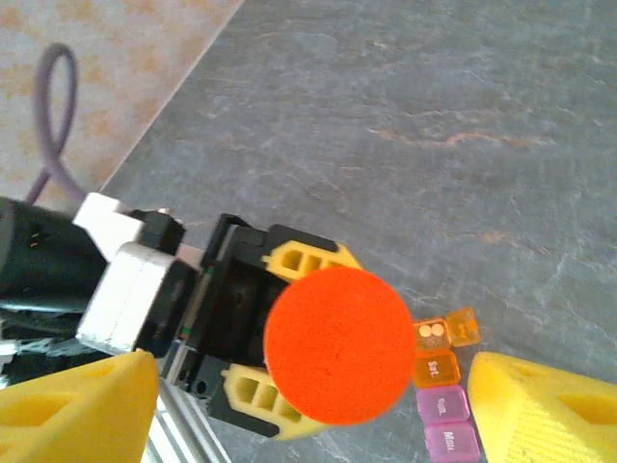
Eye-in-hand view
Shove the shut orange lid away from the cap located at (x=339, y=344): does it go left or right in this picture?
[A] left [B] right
B
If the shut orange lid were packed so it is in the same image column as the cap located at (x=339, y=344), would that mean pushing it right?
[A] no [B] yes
A
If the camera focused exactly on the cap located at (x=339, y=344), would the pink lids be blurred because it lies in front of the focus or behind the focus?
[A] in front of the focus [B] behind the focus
B
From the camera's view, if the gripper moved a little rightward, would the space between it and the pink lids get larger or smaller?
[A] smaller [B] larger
A
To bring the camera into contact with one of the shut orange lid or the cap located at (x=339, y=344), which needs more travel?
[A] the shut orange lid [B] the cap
A
